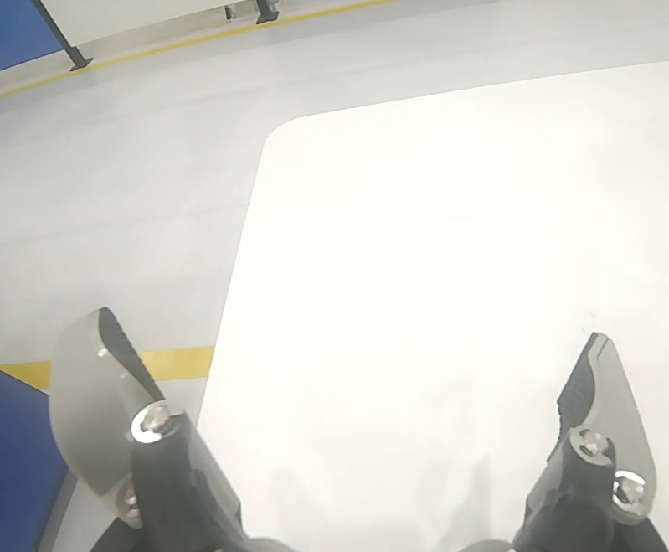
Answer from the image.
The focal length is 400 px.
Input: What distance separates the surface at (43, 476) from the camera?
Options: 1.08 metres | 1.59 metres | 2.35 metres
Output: 1.08 metres
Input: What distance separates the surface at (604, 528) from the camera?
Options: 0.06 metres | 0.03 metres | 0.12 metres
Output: 0.06 metres
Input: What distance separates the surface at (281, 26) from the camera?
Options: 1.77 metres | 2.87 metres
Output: 2.87 metres
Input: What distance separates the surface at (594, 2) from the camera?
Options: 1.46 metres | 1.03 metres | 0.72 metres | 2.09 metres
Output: 2.09 metres
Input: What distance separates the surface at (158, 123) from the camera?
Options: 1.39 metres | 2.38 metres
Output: 2.38 metres
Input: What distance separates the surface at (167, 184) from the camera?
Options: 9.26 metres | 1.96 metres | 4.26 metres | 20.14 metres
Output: 1.96 metres
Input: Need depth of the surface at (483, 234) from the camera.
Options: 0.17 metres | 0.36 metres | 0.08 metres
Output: 0.36 metres
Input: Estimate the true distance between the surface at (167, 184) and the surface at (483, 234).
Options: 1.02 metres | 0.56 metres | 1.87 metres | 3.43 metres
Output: 1.87 metres
